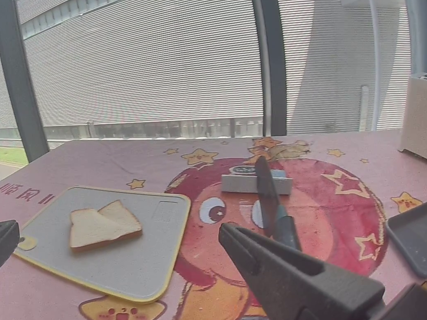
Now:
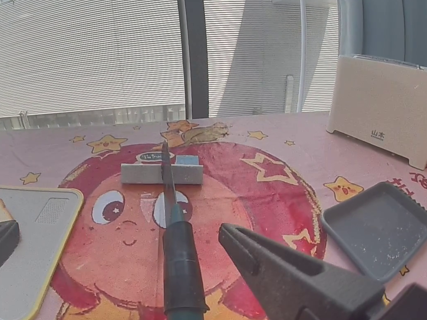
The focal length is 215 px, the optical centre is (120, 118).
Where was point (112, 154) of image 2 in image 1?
[207, 166]
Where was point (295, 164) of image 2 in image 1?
[368, 180]
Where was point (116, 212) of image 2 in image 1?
[220, 214]
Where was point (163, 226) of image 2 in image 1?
[261, 226]
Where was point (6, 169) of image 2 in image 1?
[110, 174]
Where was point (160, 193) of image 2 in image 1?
[256, 201]
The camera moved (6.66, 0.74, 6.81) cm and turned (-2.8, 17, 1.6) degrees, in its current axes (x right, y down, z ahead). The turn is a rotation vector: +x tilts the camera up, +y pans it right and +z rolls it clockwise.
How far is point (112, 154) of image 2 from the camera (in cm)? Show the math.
Same point in image 1: (207, 166)
Lens distortion: too large to triangulate
Depth by eye ≈ 40.1 cm
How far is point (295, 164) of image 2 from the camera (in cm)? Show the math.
Same point in image 1: (368, 180)
Lens distortion: too large to triangulate
Depth by eye ≈ 27.7 cm
